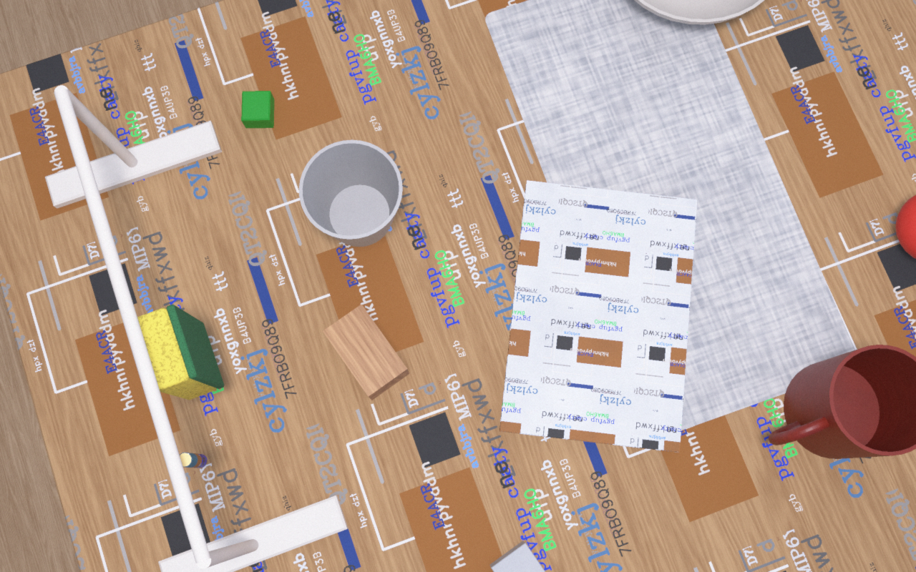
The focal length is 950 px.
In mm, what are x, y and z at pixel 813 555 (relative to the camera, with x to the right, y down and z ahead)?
(308, 234, 827)

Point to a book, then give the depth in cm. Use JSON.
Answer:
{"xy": [600, 317], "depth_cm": 85.6}

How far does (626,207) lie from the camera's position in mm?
876

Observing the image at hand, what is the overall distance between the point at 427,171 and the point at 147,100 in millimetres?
276

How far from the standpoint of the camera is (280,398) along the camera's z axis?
853 millimetres

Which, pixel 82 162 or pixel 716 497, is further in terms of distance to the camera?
pixel 716 497

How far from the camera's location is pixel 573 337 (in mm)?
852

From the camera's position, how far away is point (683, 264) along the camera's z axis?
0.87 metres

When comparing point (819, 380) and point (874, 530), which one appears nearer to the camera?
point (819, 380)

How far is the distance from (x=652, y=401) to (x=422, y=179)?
0.29 meters

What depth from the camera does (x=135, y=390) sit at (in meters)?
0.85

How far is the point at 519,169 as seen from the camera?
896 millimetres

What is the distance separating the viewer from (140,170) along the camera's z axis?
2.895ft

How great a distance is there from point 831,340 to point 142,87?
2.243 feet

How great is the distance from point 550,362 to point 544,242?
0.11 m

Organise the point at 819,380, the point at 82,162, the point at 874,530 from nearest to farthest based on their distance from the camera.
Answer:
the point at 82,162 → the point at 819,380 → the point at 874,530

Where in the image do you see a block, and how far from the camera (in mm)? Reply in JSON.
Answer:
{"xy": [366, 352], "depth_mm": 823}

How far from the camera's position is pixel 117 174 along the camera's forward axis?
882 millimetres

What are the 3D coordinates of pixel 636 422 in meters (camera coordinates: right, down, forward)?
(0.157, 0.120, 0.837)
